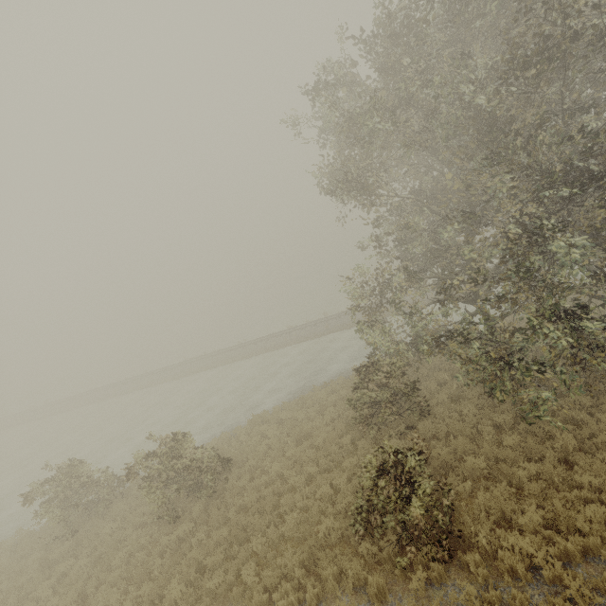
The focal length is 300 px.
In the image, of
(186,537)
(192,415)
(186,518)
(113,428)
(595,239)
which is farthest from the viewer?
(113,428)

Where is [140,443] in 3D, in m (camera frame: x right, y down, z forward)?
(-11.31, 9.80, 21.11)

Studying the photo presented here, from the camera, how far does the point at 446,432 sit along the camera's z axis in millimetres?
11641

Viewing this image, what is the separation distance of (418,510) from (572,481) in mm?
4583

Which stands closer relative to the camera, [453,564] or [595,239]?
[453,564]

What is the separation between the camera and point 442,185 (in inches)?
522

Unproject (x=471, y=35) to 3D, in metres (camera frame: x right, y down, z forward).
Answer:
(4.90, -7.79, 8.83)

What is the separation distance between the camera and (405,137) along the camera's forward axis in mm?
10445

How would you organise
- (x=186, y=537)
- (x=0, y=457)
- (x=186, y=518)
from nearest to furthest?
1. (x=186, y=537)
2. (x=186, y=518)
3. (x=0, y=457)

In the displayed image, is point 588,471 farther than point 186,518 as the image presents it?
No

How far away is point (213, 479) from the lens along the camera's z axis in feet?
37.8

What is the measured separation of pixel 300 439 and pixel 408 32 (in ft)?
51.3

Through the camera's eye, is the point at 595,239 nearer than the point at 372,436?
Yes

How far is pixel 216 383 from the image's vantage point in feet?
95.0

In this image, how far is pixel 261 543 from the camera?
949 cm

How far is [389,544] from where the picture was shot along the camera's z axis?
25.2ft

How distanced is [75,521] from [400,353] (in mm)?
16178

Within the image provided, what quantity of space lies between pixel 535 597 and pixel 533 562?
1.97 ft

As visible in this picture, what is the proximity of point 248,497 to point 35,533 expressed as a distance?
35.3ft

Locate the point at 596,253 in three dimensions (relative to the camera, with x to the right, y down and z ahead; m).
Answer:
(7.77, -1.32, 8.03)

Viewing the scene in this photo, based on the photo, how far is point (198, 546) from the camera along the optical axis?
10266 mm
